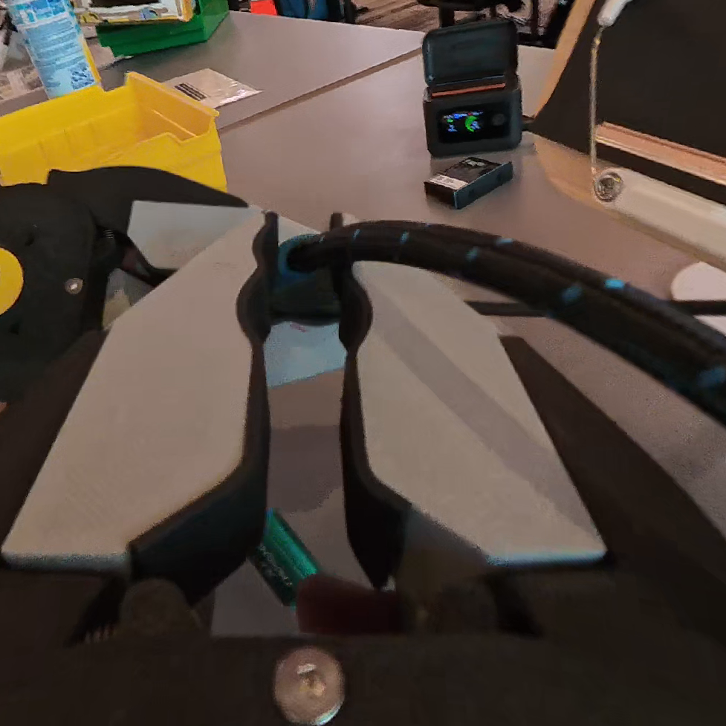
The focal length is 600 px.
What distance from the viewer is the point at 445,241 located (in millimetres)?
86

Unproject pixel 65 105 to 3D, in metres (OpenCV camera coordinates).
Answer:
(-0.262, -0.230, 0.472)

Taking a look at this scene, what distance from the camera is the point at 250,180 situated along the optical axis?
20.34 inches

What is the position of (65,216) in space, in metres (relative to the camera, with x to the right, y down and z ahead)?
(-0.102, -0.052, 0.188)

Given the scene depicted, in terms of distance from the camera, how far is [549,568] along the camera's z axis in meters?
0.070

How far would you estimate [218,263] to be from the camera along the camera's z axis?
108 mm

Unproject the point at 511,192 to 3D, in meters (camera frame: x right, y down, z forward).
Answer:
(0.104, -0.128, 0.426)

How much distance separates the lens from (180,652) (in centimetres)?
5.5

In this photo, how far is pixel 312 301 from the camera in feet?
0.597

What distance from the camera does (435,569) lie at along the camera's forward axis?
0.073m

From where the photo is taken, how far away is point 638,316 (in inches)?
2.71

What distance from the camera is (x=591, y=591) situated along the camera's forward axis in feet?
0.223
